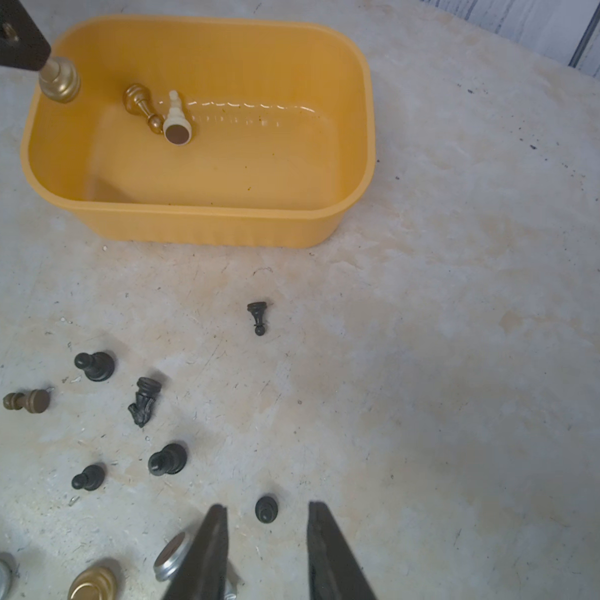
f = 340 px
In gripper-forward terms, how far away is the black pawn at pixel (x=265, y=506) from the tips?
8.6 centimetres ahead.
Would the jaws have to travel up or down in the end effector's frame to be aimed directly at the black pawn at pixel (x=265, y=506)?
Shift down.
